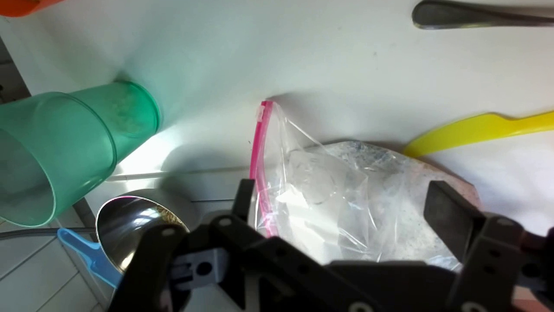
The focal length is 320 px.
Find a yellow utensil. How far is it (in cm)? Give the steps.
Pixel: (484, 130)
Edge pixels: (475, 116), (481, 142)
Size in the image = √((481 − 475)² + (142 − 116)²) = 27 px
Actual size ≈ 2.3 cm
Depth = focal length × actual size / size in the image = 320 × 2.3 / 27 = 27.3 cm
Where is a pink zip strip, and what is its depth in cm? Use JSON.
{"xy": [259, 143], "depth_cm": 29.1}
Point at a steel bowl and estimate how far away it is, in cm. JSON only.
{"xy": [126, 229], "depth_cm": 35.1}
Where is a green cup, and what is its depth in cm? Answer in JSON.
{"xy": [86, 134], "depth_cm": 23.7}
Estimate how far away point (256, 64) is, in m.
0.28
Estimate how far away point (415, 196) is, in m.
0.27
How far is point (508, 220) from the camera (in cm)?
11.5
